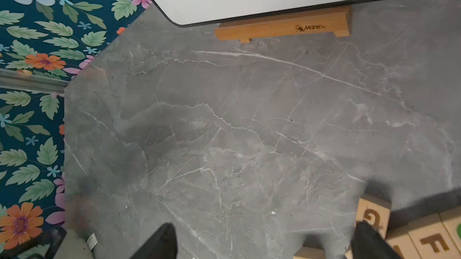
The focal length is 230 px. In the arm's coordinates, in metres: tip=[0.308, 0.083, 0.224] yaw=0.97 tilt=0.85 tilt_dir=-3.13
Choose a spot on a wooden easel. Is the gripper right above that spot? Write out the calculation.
Wooden easel: pixel (332, 19)
Spot straight below the gripper: (360, 182)
Offset right in the picture ≈ -0.005 m
Offset up in the picture ≈ 0.165 m
Picture right, in the arm's axes = (cos(yaw), sin(yaw)) = (cos(0.97), sin(0.97)) = (0.565, 0.825)
Picture up, in the arm's axes = (-sin(yaw), cos(yaw)) = (-0.825, 0.565)
Move = offset right · picture right + offset up · picture up = -0.005 · (0.565, 0.825) + 0.165 · (-0.825, 0.565) = (-0.139, 0.089) m
New position = tip + move = (0.308, 0.083) + (-0.139, 0.089) = (0.169, 0.172) m
Length of the move = √((-0.139)² + 0.089²) = 0.165 m
Lined up (within 0.02 m)? 0.165 ≥ 0.02, so no
